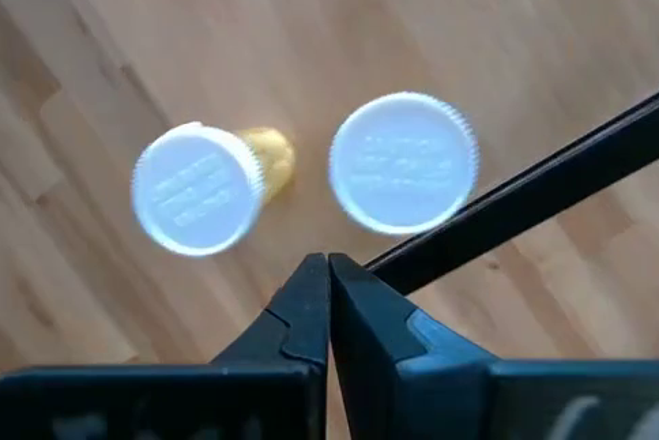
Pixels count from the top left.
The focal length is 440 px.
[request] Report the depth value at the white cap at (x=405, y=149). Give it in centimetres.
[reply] 8
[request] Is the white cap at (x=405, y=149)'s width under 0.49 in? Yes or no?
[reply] no
